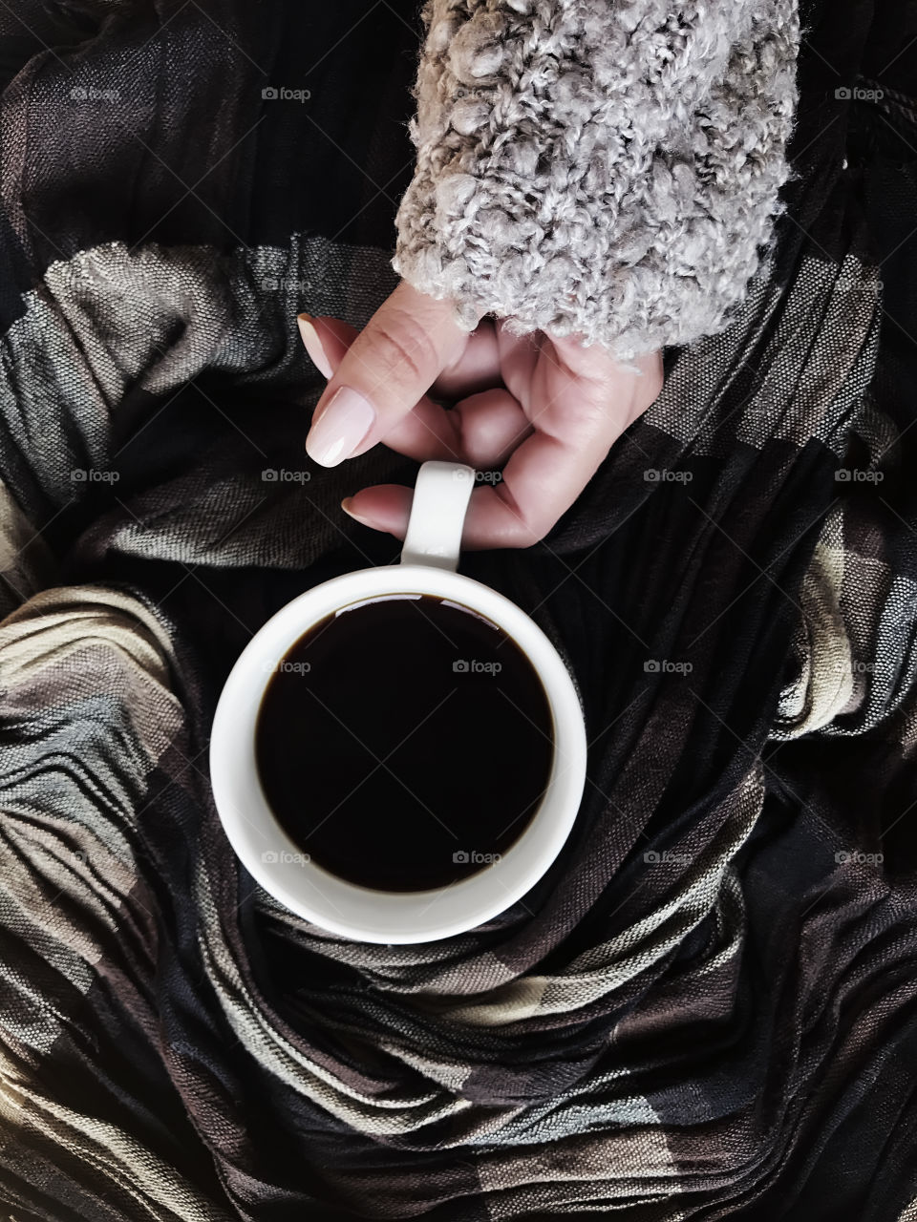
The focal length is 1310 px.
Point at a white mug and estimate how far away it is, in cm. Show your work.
Pixel: (244, 715)
Edge pixels: (357, 938), (445, 462)
Size in pixels = sqrt((445 - 357)^2 + (938 - 462)^2) = 484 px
True size ≈ 11.3 cm
Distance from the camera = focal length * true size / size in pixels = 1310 * 11.3 / 484 = 30.6 cm
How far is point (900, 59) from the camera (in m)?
0.365
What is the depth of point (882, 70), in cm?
36.5
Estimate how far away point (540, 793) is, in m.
0.316
